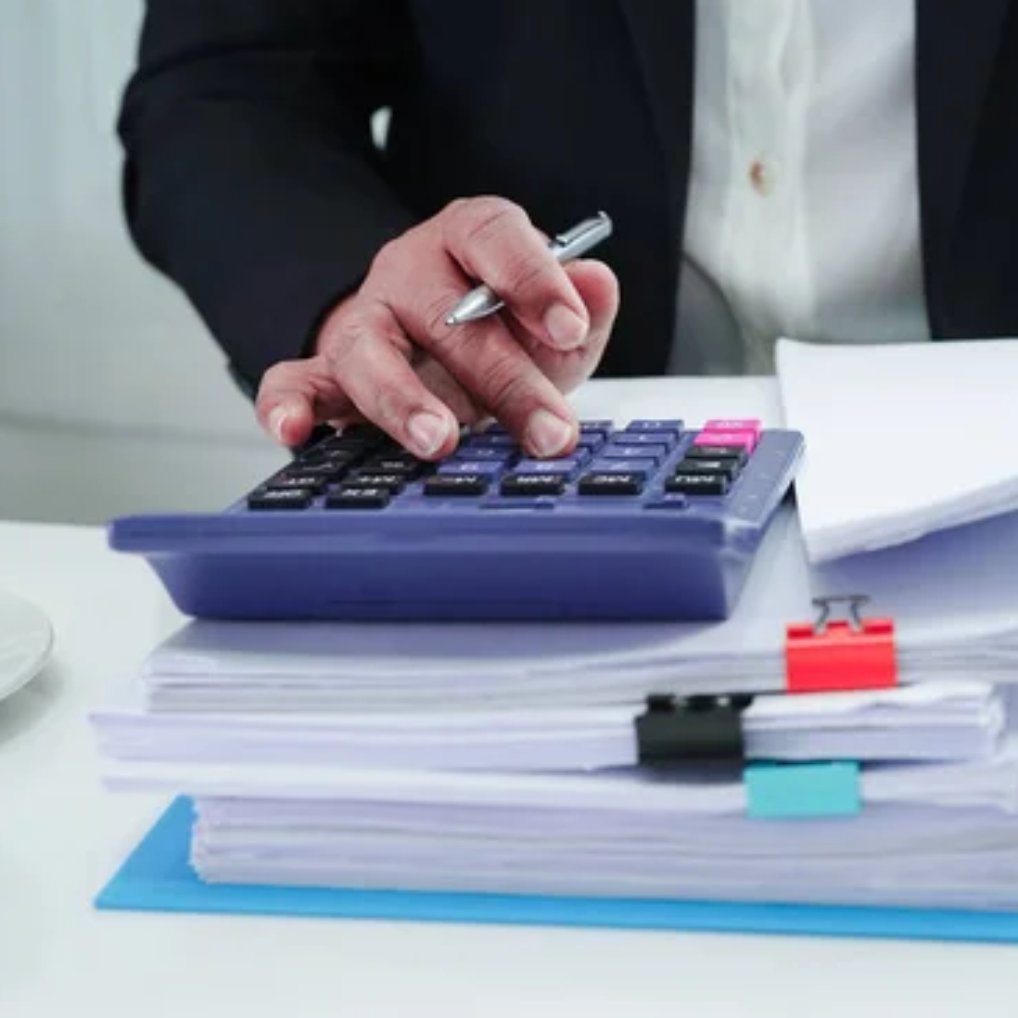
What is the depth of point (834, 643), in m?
0.464
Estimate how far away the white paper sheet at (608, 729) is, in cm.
47.7
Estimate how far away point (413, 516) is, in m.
0.498
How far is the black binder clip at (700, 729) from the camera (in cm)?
46.5
